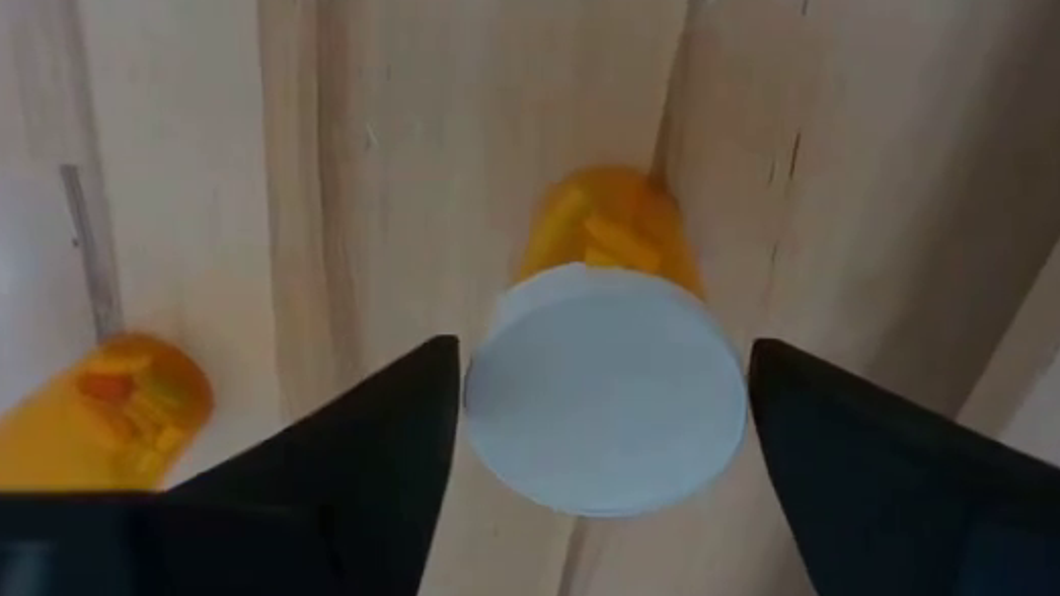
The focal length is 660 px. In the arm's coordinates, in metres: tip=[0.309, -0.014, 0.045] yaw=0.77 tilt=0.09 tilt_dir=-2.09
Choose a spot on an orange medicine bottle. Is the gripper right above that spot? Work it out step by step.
Orange medicine bottle: pixel (604, 234)
Going straight down, the gripper lands at: (618, 373)
Gap right in the picture ≈ -0.003 m
Gap up in the picture ≈ 0.013 m
Picture right, in the arm's axes = (cos(yaw), sin(yaw)) = (cos(0.77), sin(0.77)) = (0.718, 0.696)
Picture up, in the arm's axes = (-sin(yaw), cos(yaw)) = (-0.696, 0.718)
Move = gap right × picture right + gap up × picture up = -0.003 × (0.718, 0.696) + 0.013 × (-0.696, 0.718) = (-0.011, 0.007) m
New position = tip + move = (0.309, -0.014) + (-0.011, 0.007) = (0.298, -0.007) m
Distance to move = √((-0.011)² + 0.007²) = 0.013 m
Lined up (within 0.02 m)? 0.013 < 0.02, so yes
